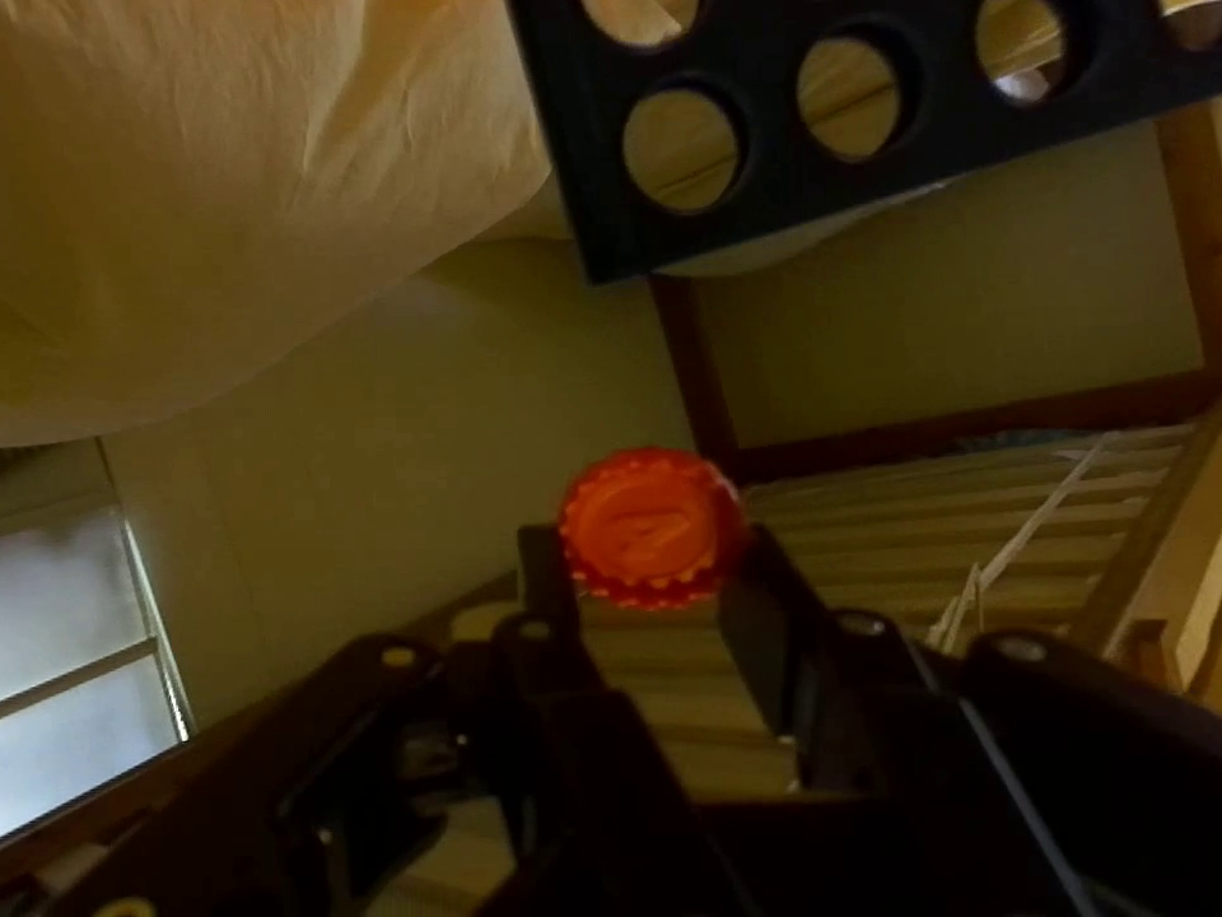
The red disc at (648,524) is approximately 3.1 centimetres in width.
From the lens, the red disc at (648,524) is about 14.7 centimetres away.
